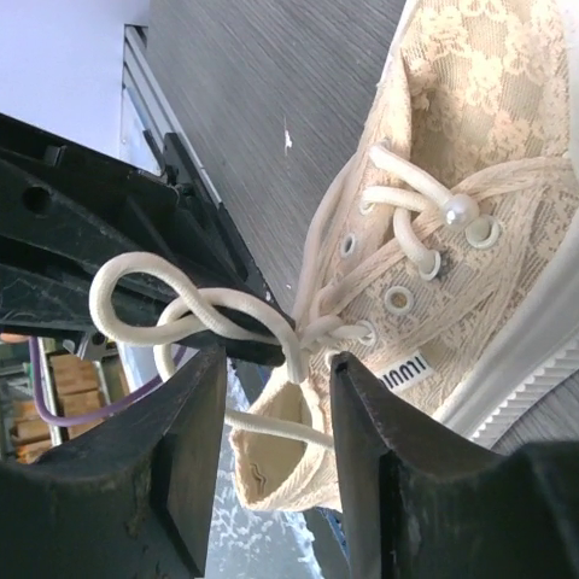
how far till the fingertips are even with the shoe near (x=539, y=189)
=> Approx. 1.3cm.
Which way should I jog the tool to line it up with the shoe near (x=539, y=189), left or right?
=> Right.
